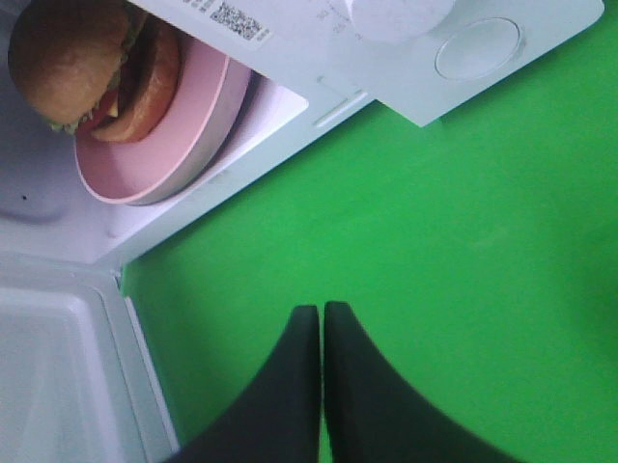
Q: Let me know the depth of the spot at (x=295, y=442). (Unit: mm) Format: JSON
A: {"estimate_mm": 63}
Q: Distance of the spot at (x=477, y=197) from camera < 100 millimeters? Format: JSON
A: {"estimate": false}
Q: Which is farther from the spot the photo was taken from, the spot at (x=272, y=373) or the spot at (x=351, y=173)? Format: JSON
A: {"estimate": "spot at (x=351, y=173)"}
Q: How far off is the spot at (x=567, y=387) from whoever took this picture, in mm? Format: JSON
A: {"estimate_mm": 191}
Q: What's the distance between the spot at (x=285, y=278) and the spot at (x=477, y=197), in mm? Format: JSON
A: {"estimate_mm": 133}
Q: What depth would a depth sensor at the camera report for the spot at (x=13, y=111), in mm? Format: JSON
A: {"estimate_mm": 451}
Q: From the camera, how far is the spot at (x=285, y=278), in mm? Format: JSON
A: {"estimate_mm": 313}
